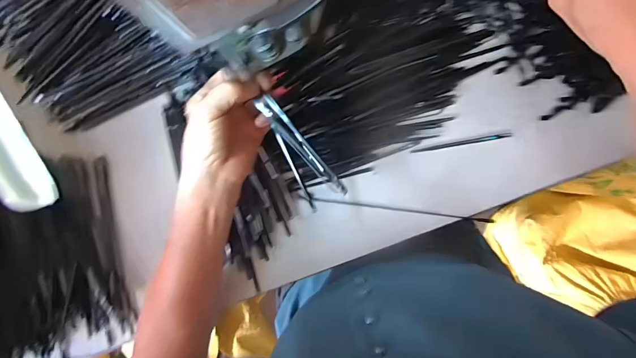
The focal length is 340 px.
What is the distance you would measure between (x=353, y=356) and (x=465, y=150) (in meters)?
0.223

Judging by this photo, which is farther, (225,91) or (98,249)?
(98,249)

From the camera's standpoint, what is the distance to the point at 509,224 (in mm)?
931

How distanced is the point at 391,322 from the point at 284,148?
167 millimetres

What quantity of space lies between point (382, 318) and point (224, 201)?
0.161m

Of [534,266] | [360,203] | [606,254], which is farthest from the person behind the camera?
[534,266]

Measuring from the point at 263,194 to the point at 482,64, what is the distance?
261 mm

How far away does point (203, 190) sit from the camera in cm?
28.0

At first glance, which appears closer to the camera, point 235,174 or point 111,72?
point 235,174

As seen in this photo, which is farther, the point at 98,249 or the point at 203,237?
the point at 98,249

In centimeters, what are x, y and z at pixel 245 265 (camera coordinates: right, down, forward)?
(-7.8, 9.4, 37.0)

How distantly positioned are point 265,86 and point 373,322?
0.218 m

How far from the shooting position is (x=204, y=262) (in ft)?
0.989

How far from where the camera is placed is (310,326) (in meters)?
0.297

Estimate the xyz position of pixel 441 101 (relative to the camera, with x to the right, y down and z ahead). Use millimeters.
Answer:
(127, -80, 351)

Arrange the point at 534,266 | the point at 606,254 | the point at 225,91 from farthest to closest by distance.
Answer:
1. the point at 534,266
2. the point at 606,254
3. the point at 225,91

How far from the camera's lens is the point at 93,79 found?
38.0 cm

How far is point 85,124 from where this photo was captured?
15.58 inches

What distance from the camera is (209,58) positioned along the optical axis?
364mm

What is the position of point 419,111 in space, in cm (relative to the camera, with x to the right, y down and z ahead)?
(10.5, -7.0, 35.4)

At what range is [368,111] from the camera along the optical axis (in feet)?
1.171

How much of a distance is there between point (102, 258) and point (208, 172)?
0.209 metres

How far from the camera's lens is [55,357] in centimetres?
38.6
